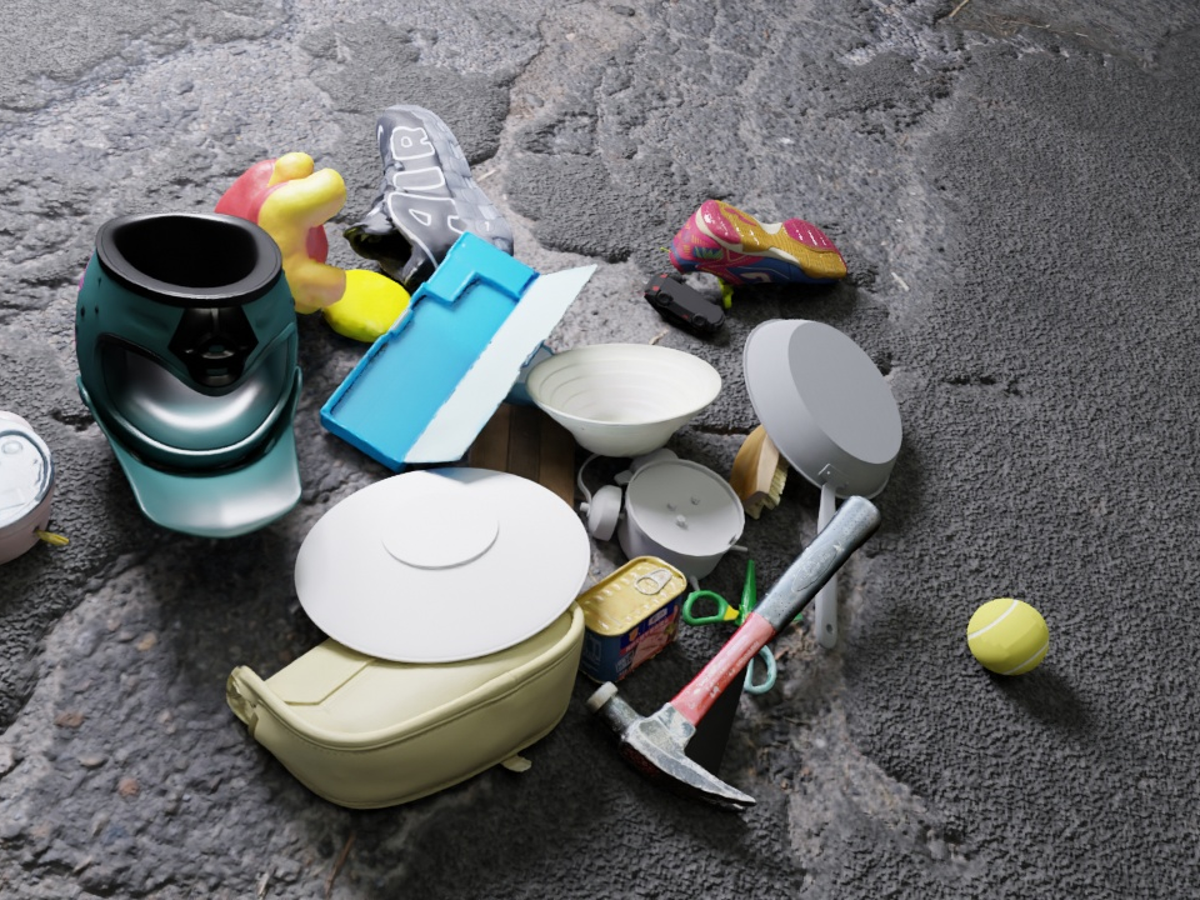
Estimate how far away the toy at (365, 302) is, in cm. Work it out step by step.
Edges: (383, 274), (346, 337)
Physical size ~ 7.1 cm
Apparent size = sqrt((383 - 346)**2 + (337 - 274)**2) = 73 px
Focal length ~ 1150 px
Distance from the camera = focal length * physical size / apparent size = 1150 * 7.1 / 73 = 111.8 cm
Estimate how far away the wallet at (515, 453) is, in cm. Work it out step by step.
Edges: (470, 448), (575, 490)
Physical size ~ 10.3 cm
Apparent size = sqrt((575 - 470)**2 + (490 - 448)**2) = 113 px
Distance from the camera = focal length * physical size / apparent size = 1150 * 10.3 / 113 = 104.8 cm
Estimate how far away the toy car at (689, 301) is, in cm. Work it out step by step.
Edges: (648, 281), (718, 331)
Physical size ~ 9.1 cm
Apparent size = sqrt((718 - 648)**2 + (331 - 281)**2) = 86 px
Distance from the camera = focal length * physical size / apparent size = 1150 * 9.1 / 86 = 121.7 cm
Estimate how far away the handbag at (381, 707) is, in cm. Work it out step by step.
Edges: (225, 696), (583, 645)
Physical size ~ 26.8 cm
Apparent size = sqrt((583 - 225)**2 + (696 - 645)**2) = 362 px
Distance from the camera = focal length * physical size / apparent size = 1150 * 26.8 / 362 = 85.1 cm
